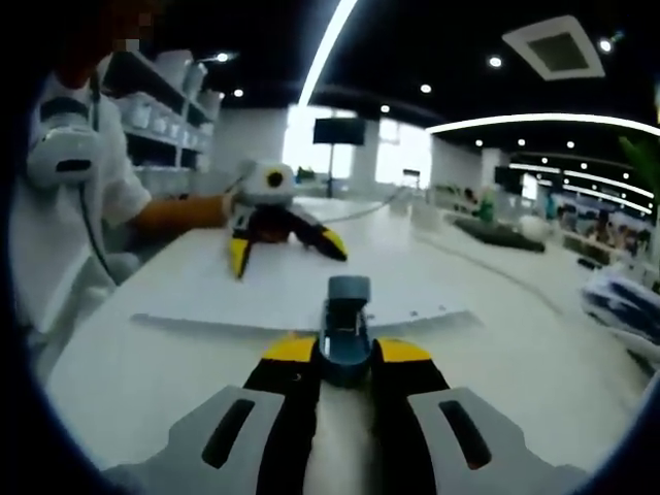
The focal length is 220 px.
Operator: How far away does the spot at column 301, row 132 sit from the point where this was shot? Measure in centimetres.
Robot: About 404.1cm from the camera.
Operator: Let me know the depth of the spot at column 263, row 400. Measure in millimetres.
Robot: I'd say 52mm.
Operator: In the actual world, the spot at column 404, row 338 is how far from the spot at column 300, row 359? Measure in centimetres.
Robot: That's roughly 9.0cm.
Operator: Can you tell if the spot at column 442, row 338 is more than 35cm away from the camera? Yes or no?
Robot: no
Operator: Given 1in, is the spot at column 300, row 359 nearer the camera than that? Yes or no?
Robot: no
